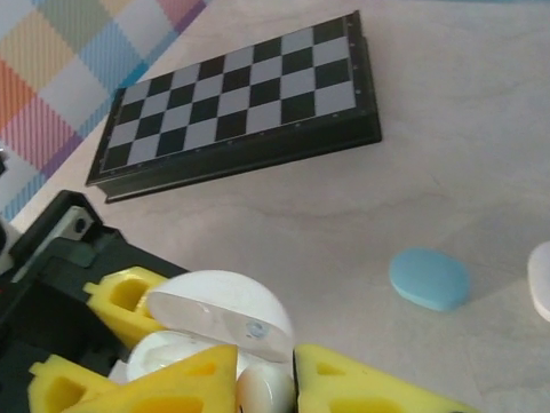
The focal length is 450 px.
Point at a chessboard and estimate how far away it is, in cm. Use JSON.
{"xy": [288, 97], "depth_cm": 50.0}
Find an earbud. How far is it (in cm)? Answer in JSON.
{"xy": [265, 389], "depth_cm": 8.2}
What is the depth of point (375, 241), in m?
0.406
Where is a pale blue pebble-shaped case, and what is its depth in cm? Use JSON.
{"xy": [428, 277], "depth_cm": 34.4}
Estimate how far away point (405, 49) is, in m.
0.533
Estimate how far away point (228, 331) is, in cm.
13.1
